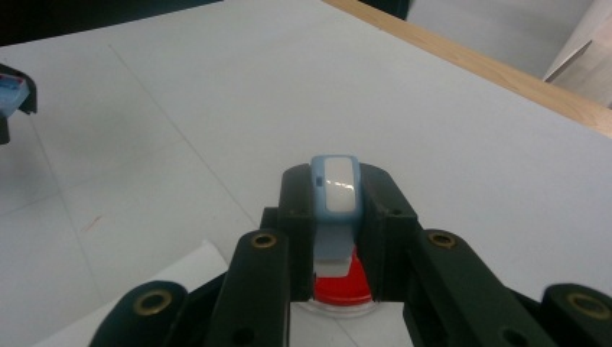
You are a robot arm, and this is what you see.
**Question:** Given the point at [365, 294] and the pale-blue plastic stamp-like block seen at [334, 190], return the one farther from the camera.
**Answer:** That would be the point at [365, 294].

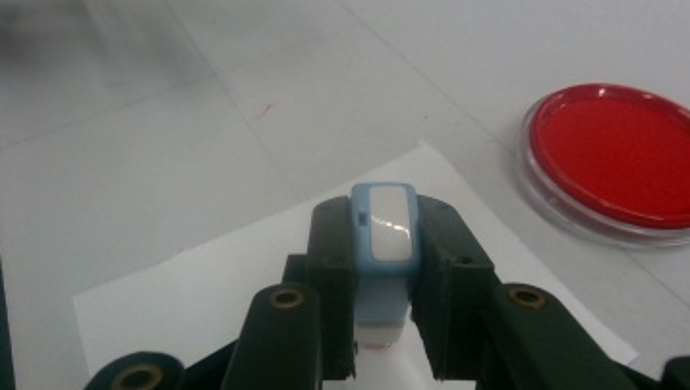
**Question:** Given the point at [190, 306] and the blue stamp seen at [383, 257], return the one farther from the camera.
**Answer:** That would be the point at [190, 306].

